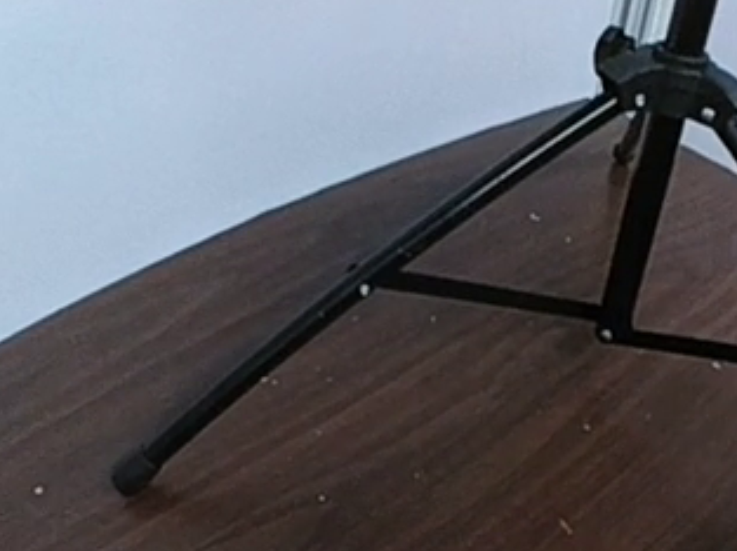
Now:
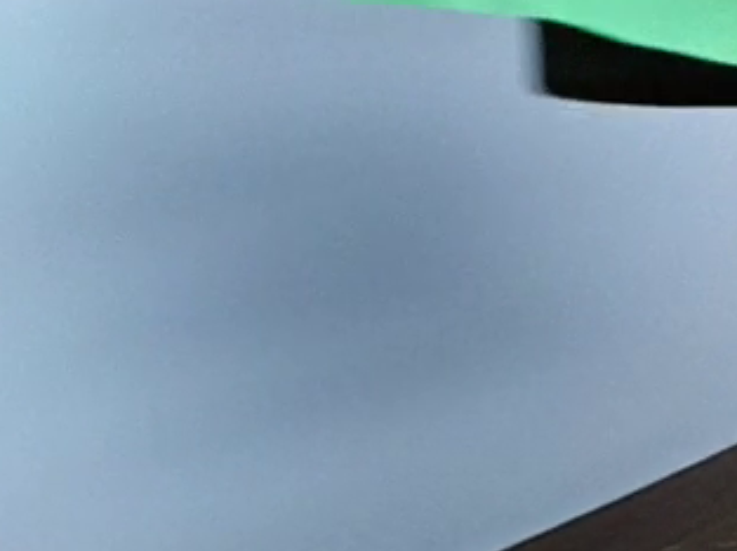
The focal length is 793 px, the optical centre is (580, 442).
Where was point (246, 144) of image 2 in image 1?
out of view
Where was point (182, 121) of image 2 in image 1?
out of view
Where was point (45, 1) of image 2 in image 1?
out of view
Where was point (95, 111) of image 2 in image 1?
out of view
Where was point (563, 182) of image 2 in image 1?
out of view
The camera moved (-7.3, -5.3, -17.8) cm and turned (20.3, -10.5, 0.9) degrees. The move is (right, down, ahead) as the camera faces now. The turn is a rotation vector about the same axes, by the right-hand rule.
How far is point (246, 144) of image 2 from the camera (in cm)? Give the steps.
Match in image 1: out of view, so can't triangulate
Estimated depth ≈ 46.4 cm
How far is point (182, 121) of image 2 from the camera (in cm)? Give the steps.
Match in image 1: out of view, so can't triangulate
Estimated depth ≈ 42.9 cm
